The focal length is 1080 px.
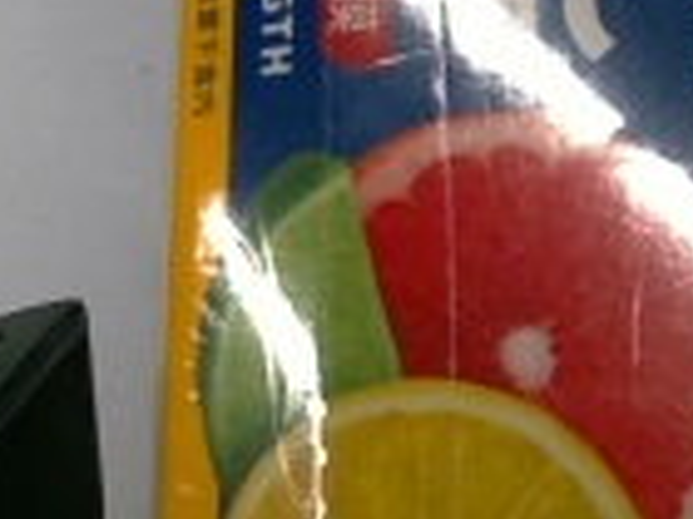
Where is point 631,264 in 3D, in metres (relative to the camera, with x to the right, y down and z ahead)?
(0.020, 0.000, 0.073)

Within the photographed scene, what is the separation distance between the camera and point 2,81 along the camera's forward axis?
14.4 cm

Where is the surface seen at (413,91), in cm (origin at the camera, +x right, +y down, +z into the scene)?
(0.5, -1.2, 7.9)

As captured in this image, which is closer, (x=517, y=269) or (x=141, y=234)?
(x=517, y=269)

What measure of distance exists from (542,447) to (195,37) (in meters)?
0.041

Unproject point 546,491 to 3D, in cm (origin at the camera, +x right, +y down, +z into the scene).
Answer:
(1.3, 1.5, 7.0)

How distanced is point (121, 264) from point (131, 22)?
0.110ft

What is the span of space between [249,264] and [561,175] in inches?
0.91

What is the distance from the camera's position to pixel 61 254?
0.450ft

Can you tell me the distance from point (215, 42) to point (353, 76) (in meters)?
0.011

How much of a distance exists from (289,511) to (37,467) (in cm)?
2.2

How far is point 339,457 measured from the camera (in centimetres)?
7.2

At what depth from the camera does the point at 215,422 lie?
0.245ft

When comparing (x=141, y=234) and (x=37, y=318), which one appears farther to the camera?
(x=141, y=234)

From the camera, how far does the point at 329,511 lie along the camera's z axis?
0.072 metres

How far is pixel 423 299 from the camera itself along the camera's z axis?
75 mm

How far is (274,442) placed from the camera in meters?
0.074

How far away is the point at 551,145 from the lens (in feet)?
0.251

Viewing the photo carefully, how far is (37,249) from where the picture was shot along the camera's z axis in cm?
13.8
